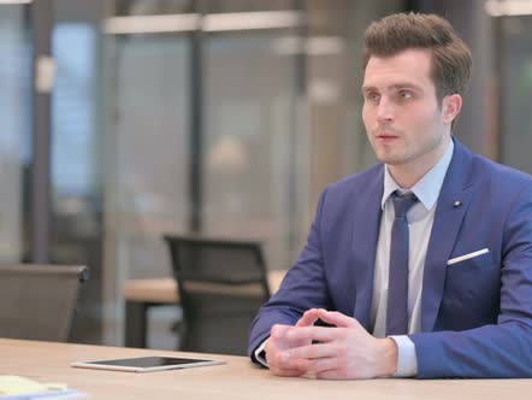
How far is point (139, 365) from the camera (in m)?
2.320
